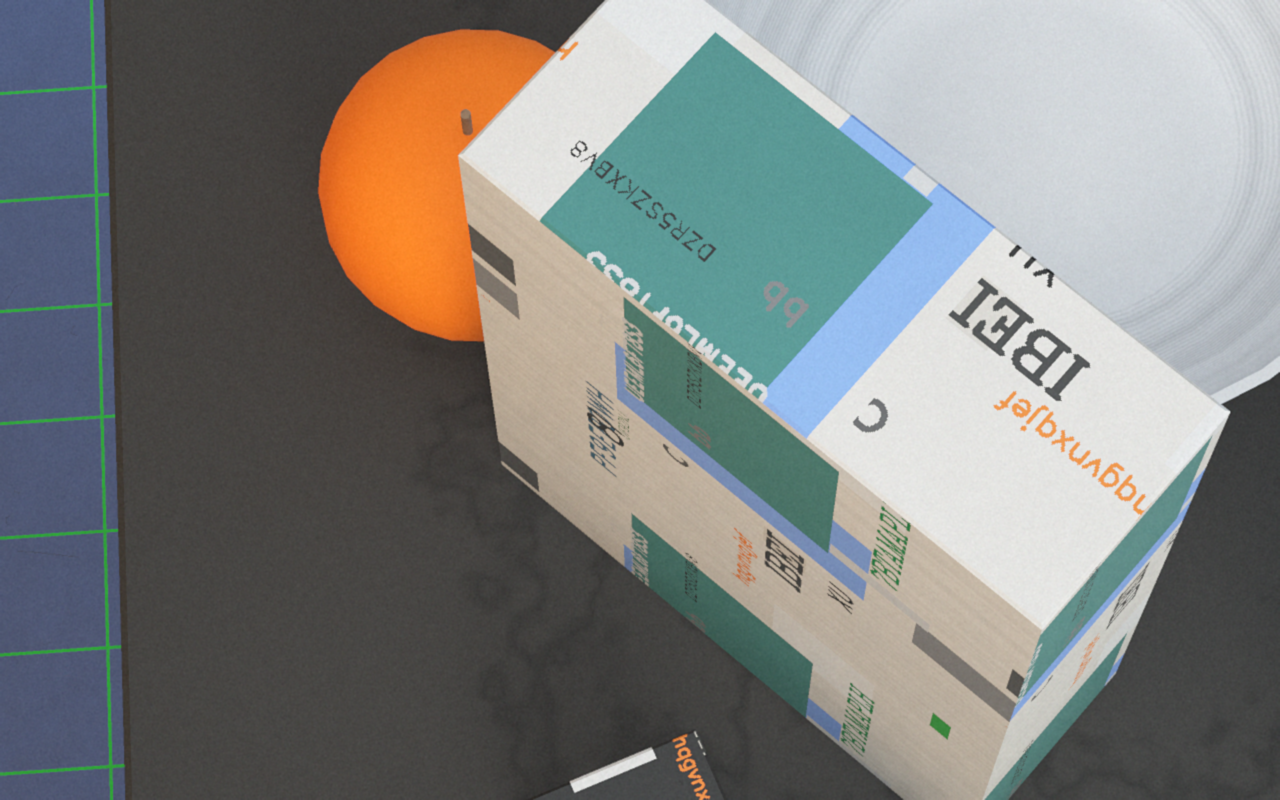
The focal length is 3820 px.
How far does the camera sit from the box at pixel (x=821, y=398)? approximately 0.741 m
I want to know how far the point at (x=797, y=371) is from the camera. approximately 0.743 m
What is the distance between the camera and the point at (x=1187, y=57)? approximately 0.982 m
Depth of the point at (x=21, y=113) from the viewer? approximately 1.953 m
